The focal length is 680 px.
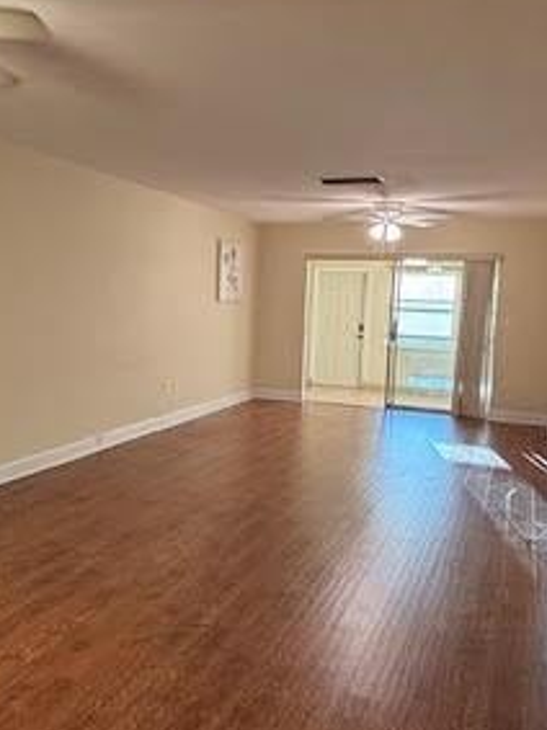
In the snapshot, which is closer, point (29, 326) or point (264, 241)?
point (29, 326)

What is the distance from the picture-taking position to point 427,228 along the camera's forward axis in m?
7.57

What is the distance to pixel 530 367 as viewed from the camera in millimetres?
7339

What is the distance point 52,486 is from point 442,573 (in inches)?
104

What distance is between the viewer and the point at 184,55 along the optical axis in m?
2.65

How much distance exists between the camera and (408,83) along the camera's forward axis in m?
2.93

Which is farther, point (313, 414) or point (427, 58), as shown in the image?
point (313, 414)

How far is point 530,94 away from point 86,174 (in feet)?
10.8

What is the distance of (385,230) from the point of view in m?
6.57

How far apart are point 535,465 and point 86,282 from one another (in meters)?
3.90

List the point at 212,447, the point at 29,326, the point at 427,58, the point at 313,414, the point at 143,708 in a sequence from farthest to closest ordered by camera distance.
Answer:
the point at 313,414 → the point at 212,447 → the point at 29,326 → the point at 427,58 → the point at 143,708

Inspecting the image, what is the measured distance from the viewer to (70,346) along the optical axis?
5.17 metres

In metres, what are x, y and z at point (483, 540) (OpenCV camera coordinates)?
(1.17, 0.99, 3.84)

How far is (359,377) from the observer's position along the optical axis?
962 cm

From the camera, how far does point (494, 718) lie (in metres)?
2.21

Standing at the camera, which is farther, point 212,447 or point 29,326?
point 212,447

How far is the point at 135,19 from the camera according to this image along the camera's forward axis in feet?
7.57

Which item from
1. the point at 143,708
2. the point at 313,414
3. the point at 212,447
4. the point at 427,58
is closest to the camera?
the point at 143,708

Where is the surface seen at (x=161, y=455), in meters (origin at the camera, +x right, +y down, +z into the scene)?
(-0.93, 0.74, 5.55)

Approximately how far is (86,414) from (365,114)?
324 centimetres

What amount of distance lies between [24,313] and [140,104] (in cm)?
194

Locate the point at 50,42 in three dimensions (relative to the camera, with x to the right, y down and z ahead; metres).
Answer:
(-0.83, -1.19, 2.53)

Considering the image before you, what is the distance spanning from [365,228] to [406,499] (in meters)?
3.99
